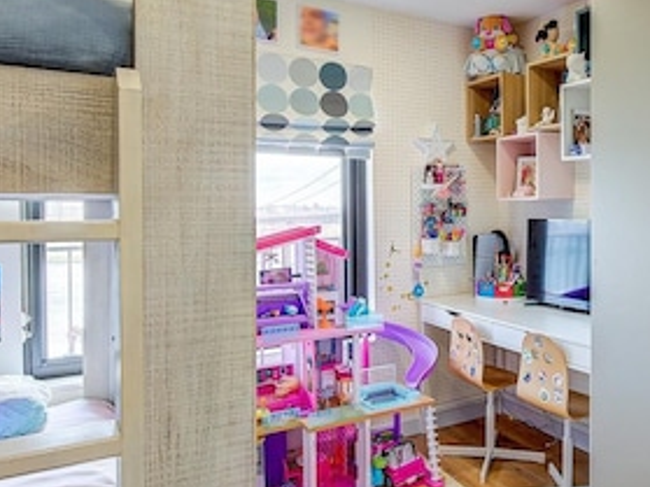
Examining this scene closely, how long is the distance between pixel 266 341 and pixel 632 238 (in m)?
1.60

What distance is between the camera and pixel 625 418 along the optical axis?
2030 mm

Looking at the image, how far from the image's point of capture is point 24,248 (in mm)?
3009

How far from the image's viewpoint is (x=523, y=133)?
3102 mm

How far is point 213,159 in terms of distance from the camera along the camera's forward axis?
97 centimetres

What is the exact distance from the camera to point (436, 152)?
354 centimetres

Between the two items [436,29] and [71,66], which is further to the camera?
[436,29]

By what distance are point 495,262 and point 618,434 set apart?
64.9 inches

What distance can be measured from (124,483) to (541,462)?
8.46ft

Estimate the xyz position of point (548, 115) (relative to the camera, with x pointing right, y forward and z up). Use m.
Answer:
(1.18, 2.93, 0.68)

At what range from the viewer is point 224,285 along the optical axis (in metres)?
0.98

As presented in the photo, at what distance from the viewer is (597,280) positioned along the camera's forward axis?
2.15 metres

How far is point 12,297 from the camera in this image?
3009mm

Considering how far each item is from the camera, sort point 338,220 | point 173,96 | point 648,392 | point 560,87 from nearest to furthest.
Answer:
point 173,96 < point 648,392 < point 560,87 < point 338,220

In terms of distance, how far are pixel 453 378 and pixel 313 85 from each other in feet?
6.28

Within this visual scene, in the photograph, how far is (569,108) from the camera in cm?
271

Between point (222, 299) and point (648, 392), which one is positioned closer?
point (222, 299)

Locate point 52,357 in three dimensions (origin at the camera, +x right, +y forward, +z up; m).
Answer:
(-1.16, 3.15, -0.51)

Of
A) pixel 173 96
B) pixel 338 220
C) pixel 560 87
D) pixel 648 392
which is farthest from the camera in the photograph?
pixel 338 220

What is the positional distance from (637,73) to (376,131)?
1706mm

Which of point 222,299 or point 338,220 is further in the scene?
point 338,220

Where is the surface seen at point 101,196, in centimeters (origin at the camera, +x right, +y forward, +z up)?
(-30, 98, 7)

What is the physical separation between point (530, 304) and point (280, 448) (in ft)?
4.95
